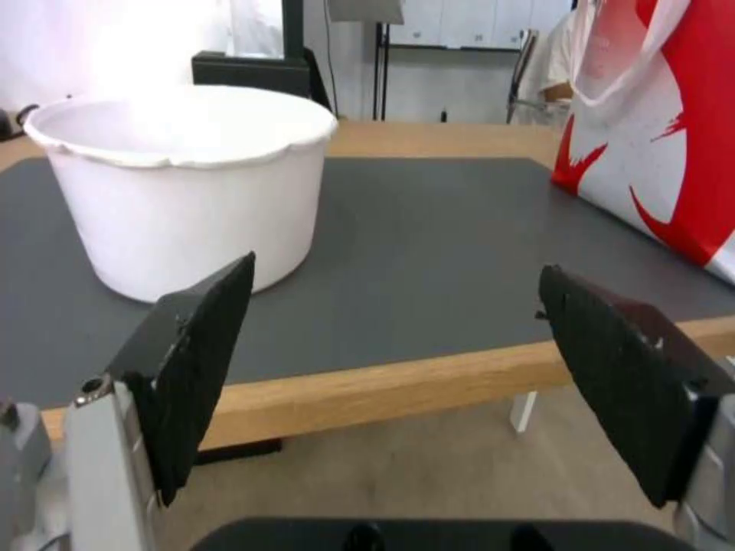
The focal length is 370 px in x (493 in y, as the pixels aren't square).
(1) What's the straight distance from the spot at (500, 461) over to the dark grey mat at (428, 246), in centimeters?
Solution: ~108.0 cm
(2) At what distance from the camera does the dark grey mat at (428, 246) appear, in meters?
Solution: The camera is 0.401 m from the dark grey mat at (428, 246).
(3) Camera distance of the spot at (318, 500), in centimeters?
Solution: 113.9 cm.
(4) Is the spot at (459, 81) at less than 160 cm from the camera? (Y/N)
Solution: N
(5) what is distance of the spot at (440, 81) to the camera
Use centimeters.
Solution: Roughly 309.3 cm.
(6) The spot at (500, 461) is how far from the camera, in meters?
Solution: I'd say 1.278 m.
